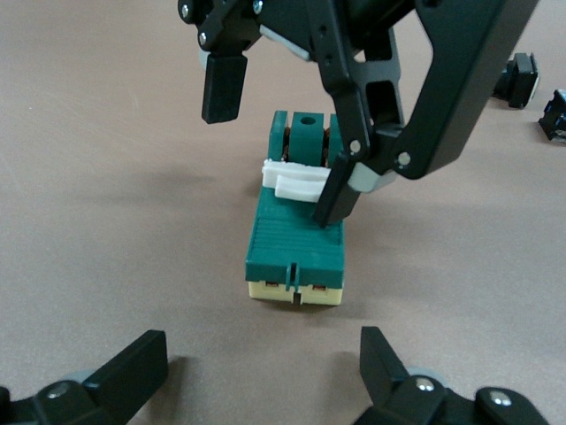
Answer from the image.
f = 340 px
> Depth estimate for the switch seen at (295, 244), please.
The camera is 15.4 cm from the switch seen at (295, 244).
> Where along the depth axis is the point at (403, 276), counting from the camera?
Around 17.9 cm.
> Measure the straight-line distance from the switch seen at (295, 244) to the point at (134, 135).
That's roughly 18.2 cm.
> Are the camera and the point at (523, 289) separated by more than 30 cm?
No
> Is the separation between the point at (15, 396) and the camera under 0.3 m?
Yes
